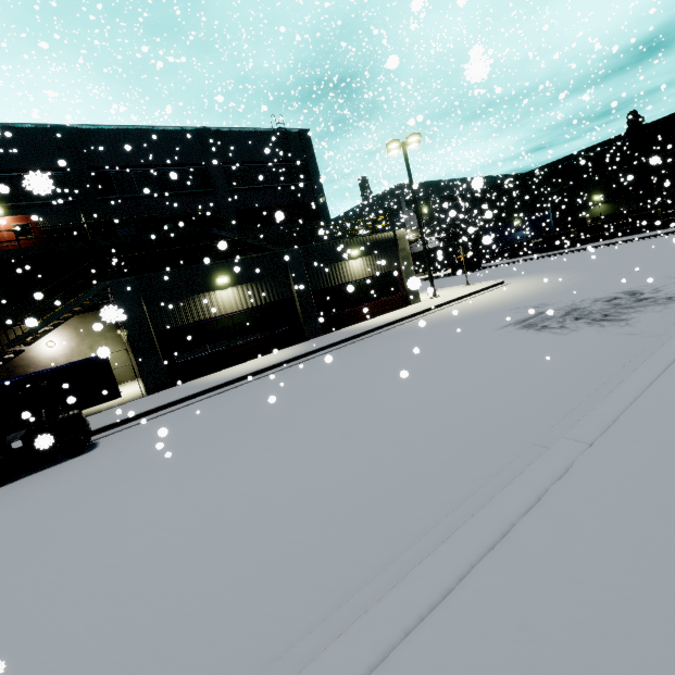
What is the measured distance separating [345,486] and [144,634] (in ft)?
8.98

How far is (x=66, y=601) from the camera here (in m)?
4.25

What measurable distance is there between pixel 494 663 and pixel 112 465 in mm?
8899

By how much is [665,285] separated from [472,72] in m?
14.2

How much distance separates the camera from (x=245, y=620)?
339cm

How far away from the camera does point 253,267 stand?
1748 centimetres

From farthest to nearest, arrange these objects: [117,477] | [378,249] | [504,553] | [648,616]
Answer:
[378,249], [117,477], [504,553], [648,616]

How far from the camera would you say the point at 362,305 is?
21.1m

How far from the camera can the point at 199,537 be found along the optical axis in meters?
4.83

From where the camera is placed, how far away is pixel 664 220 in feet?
100

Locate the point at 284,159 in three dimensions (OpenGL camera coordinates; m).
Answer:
(-4.15, 13.91, -26.96)

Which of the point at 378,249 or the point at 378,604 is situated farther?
the point at 378,249

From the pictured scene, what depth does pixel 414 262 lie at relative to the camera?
4718 cm

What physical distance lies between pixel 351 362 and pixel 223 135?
21.1 metres

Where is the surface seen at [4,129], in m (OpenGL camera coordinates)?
(-17.72, 11.07, -18.35)

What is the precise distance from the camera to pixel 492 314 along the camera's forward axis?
1461 cm

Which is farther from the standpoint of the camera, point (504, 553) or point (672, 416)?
point (672, 416)

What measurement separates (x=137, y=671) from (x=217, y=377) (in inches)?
472

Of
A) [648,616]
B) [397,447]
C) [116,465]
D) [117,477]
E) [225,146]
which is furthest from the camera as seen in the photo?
[225,146]

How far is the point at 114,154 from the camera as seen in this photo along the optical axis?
21.0 metres

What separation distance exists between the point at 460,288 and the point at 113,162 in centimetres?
2382

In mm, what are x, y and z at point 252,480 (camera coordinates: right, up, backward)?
(-1458, -2461, -5991)
